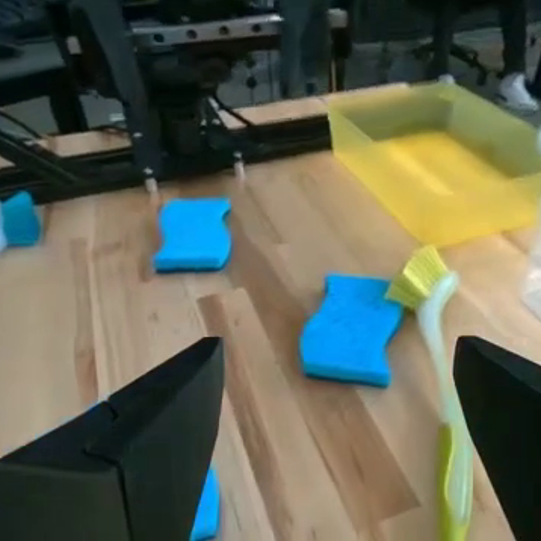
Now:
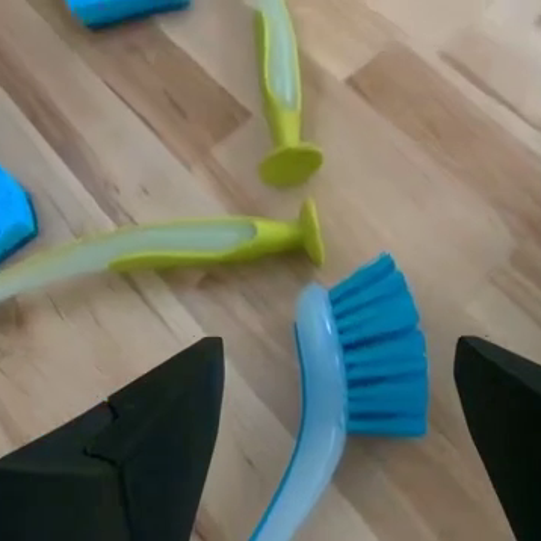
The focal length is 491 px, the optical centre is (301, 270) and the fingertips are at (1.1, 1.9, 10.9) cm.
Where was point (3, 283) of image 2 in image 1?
out of view
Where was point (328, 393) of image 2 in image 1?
out of view
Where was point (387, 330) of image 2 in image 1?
out of view
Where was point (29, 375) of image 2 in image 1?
out of view
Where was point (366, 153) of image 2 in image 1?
out of view
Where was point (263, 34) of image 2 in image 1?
[449, 450]
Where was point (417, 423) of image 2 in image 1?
out of view
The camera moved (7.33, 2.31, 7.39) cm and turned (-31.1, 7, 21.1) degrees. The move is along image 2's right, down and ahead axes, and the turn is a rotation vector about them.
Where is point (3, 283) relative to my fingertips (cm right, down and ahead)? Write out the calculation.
In image 1: out of view, so can't triangulate
Depth ≈ 21.4 cm
Right of the camera = (x - centre x) · depth / focal length = (3 - 301) · 21.4 / 491 = -13.0 cm
Down from the camera = (y - centre y) · depth / focal length = (283 - 270) · 21.4 / 491 = 0.6 cm
Offset = (right, down, depth) - fingertips = (-13.0, 0.6, 21.4) - (1.1, 1.9, 10.9) = (-14.1, -1.3, 10.5) cm
Between the fingers? no
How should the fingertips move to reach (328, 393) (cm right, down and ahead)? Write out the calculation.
In image 1: out of view, so can't triangulate
Depth ≈ 17.4 cm
Right of the camera = (x - centre x) · depth / focal length = (328 - 301) · 17.4 / 491 = 1.0 cm
Down from the camera = (y - centre y) · depth / focal length = (393 - 270) · 17.4 / 491 = 4.4 cm
Offset = (right, down, depth) - fingertips = (1.0, 4.4, 17.4) - (1.1, 1.9, 10.9) = (-0.1, 2.5, 6.5) cm
Between the fingers? no
